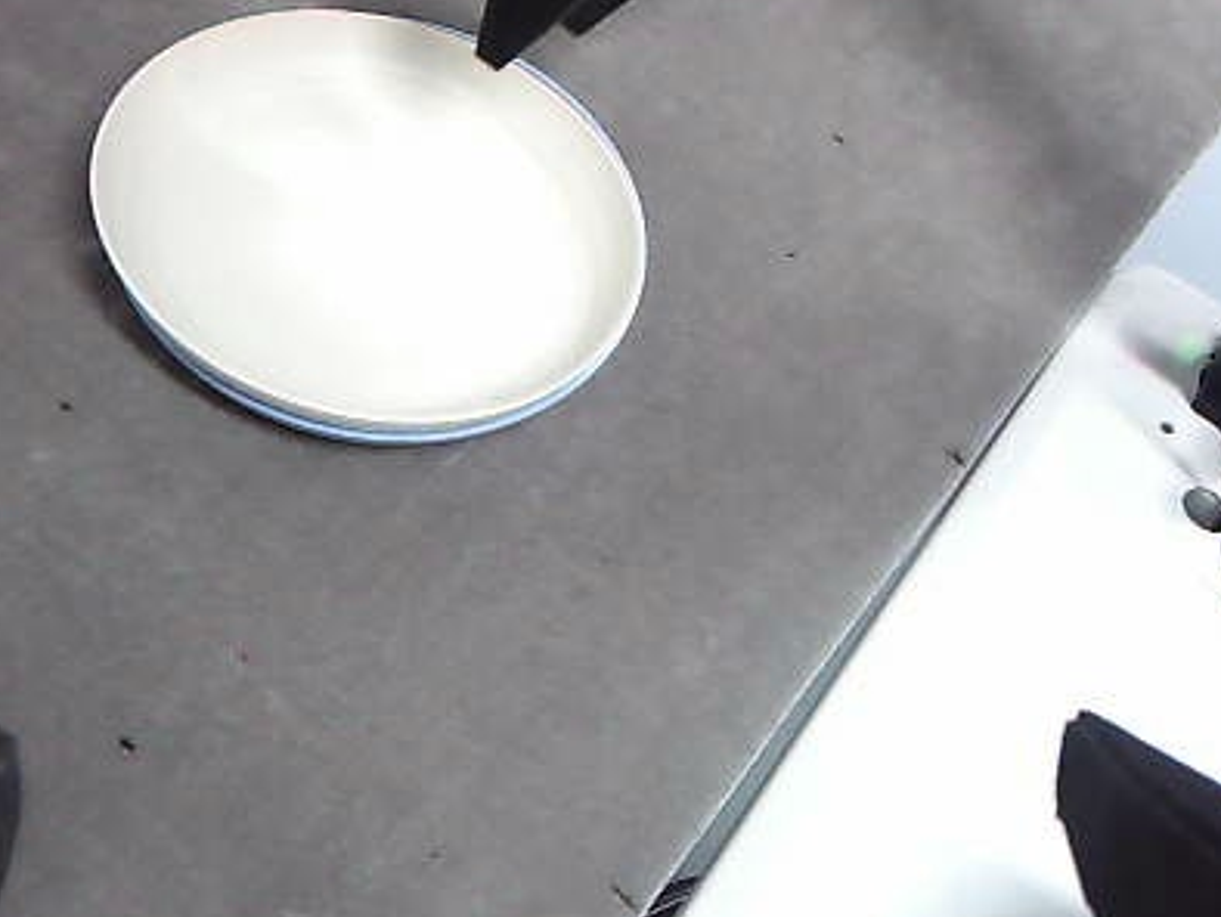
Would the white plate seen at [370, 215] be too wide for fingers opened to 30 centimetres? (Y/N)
N
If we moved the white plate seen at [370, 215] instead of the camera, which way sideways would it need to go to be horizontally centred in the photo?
right
